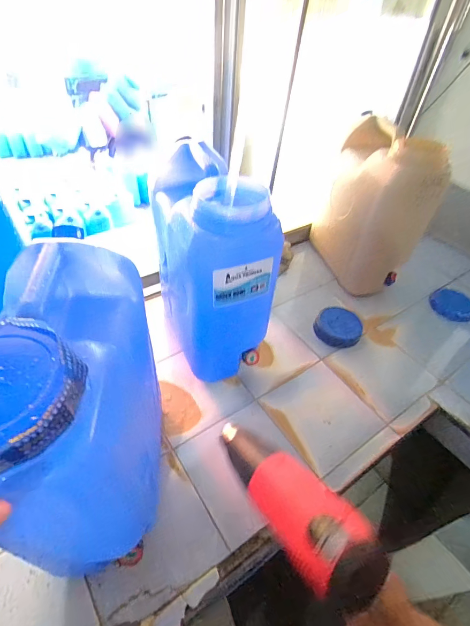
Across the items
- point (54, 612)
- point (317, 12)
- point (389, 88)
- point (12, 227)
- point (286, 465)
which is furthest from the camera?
point (389, 88)

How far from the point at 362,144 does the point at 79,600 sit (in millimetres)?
1072

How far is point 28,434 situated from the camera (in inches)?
9.28

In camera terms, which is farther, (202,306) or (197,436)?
(197,436)

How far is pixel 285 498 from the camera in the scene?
0.38 metres

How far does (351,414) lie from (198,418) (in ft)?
1.07

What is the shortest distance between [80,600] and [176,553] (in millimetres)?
145

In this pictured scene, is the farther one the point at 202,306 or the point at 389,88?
the point at 389,88

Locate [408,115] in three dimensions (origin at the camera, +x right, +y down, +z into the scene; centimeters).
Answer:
(52.1, -59.5, 104.2)

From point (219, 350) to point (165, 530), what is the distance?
0.32 meters

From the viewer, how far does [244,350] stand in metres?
0.73

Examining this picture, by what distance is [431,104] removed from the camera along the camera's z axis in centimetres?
109.3

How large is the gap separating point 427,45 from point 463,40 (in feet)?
0.48

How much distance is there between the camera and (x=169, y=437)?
68.3 cm

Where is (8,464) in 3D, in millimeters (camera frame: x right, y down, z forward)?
(-158, 105, 241)

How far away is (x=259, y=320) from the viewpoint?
685 mm

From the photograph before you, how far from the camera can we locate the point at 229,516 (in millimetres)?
588

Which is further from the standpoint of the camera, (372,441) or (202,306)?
(372,441)

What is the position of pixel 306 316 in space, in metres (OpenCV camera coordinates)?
(0.191, 0.009, 0.918)

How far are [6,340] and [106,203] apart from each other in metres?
2.65

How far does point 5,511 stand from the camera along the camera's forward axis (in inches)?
8.63

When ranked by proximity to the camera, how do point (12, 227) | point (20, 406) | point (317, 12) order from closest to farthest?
point (20, 406) → point (12, 227) → point (317, 12)

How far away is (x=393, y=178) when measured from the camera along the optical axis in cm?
81.4
